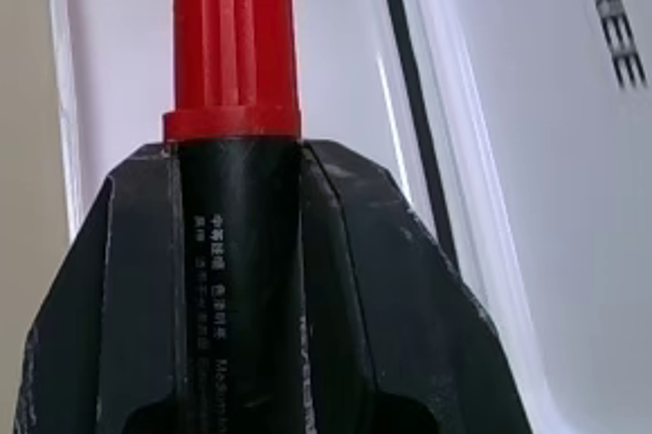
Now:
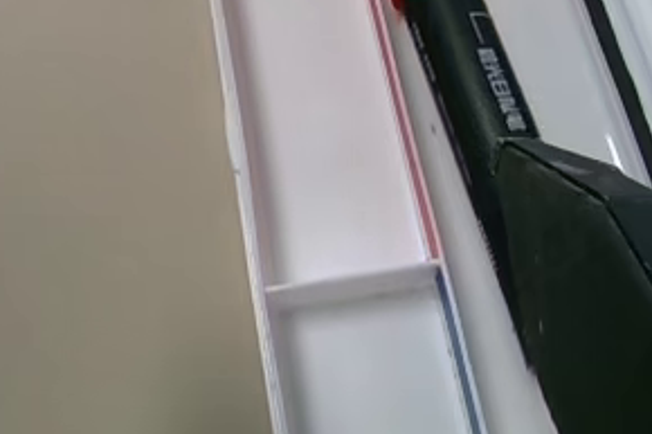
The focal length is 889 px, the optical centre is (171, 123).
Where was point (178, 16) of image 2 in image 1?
out of view
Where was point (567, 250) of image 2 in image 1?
on the gripper
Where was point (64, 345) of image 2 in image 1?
out of view
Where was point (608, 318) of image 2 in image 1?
on the gripper
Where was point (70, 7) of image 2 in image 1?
out of view
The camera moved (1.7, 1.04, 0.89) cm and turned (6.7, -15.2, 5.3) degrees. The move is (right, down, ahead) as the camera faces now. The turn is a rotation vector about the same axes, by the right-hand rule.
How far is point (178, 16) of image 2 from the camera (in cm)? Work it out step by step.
Match in image 1: out of view, so can't triangulate
Depth by eye ~ 22.9 cm
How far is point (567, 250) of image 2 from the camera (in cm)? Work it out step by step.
Match in image 1: it moves with the camera, so can't triangulate
Depth by eye ~ 9.9 cm
